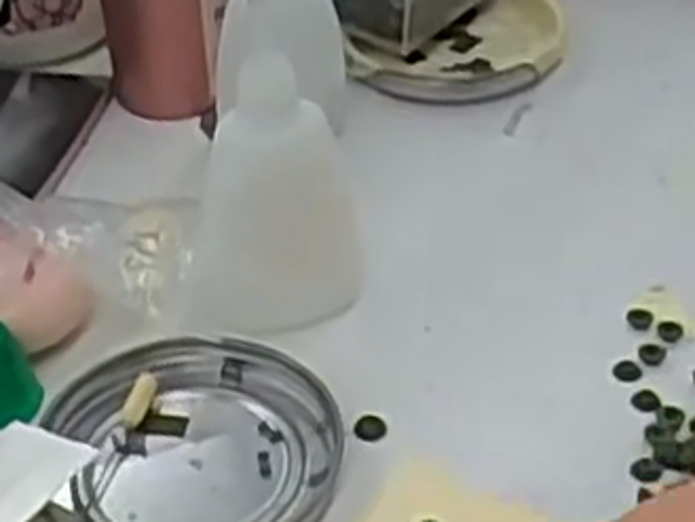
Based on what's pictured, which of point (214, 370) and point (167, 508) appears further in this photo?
point (214, 370)

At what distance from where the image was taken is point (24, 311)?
0.389 metres

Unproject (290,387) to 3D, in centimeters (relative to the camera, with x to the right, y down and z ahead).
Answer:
(-1.5, 3.4, 37.9)

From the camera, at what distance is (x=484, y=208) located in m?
0.461

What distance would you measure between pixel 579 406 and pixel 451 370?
0.116 feet

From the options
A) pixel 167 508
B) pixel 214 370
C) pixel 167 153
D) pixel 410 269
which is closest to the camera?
pixel 167 508

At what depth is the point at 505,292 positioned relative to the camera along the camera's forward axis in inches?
16.56

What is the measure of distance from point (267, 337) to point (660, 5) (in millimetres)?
238

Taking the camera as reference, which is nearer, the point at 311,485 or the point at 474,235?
the point at 311,485

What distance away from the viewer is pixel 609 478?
359mm

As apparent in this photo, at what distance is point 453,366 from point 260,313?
0.056m

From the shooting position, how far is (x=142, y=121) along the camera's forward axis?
1.635 ft

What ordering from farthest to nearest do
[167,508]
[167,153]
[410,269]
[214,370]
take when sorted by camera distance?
[167,153] → [410,269] → [214,370] → [167,508]

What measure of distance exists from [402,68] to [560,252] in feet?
0.337

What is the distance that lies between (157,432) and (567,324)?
0.396ft

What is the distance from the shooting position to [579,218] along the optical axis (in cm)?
45.0

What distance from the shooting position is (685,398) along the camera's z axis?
0.379m

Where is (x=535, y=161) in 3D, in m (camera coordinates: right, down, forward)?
(0.062, -0.033, 0.475)

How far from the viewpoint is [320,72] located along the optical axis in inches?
18.23

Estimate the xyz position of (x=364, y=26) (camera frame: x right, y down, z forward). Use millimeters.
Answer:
(6, -86, 513)

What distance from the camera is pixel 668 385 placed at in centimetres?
38.2

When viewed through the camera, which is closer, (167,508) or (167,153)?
(167,508)

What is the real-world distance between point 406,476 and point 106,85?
21.5 cm
